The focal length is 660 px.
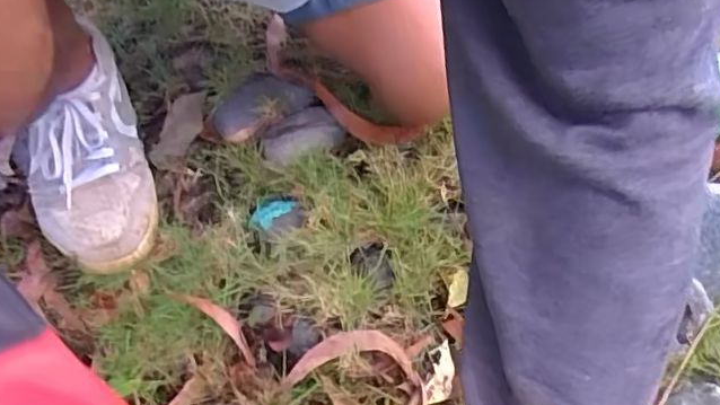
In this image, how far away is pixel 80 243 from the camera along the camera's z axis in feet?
1.790

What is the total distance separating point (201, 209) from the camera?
0.598 m

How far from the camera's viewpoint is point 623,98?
0.262m

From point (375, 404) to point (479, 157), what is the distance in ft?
0.825

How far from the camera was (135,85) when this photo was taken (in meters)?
0.672

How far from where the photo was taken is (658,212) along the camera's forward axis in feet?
0.895

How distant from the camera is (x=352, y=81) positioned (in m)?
0.605

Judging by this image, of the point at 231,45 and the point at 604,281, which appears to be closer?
the point at 604,281

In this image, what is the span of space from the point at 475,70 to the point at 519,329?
0.124 meters

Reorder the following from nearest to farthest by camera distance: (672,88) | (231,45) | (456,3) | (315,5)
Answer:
(672,88), (456,3), (315,5), (231,45)

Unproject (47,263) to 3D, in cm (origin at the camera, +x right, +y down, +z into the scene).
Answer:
(-27.3, 5.3, 56.6)

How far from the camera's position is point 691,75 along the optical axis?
26.0 cm

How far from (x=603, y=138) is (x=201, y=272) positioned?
1.221ft

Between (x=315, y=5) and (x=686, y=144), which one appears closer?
(x=686, y=144)

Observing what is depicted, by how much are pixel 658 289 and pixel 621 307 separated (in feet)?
0.055

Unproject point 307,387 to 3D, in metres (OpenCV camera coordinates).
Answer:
(-0.041, 0.142, 0.510)

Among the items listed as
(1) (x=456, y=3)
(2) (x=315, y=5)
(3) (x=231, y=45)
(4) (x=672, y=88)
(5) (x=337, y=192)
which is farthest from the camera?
(3) (x=231, y=45)

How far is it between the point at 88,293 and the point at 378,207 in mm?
258

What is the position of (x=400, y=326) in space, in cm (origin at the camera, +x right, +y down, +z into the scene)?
(3.1, 9.8, 52.6)

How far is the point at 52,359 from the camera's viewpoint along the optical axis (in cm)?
36.3

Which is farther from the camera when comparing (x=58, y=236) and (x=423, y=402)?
(x=58, y=236)

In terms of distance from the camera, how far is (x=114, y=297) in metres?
0.549

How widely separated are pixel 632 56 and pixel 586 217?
0.068 m
